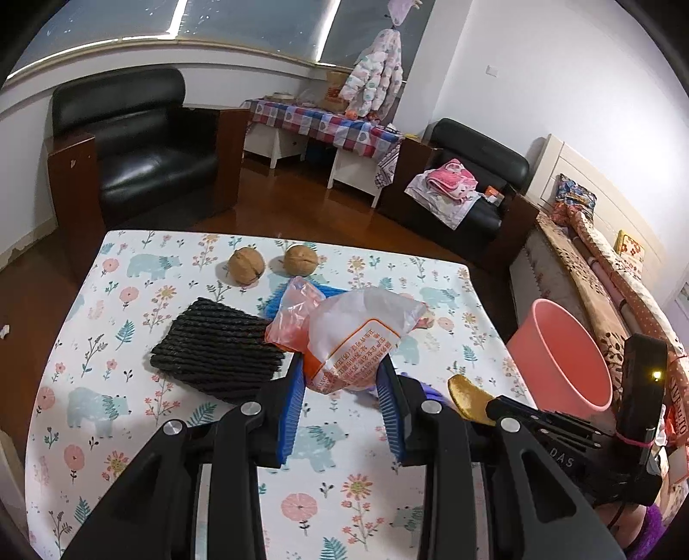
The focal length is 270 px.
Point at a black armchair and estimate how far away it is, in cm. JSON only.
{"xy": [132, 158], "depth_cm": 76.0}
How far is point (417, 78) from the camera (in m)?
1.505
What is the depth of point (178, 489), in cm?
4.5
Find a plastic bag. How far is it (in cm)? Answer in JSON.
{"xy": [343, 335], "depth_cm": 11.5}
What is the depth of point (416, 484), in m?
0.156
